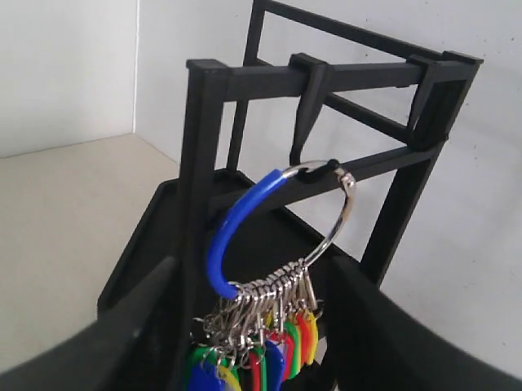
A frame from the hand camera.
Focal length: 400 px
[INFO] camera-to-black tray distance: 15.8 inches
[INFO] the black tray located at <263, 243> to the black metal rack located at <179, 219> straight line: 9.5 inches
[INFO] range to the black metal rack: 6.6 inches
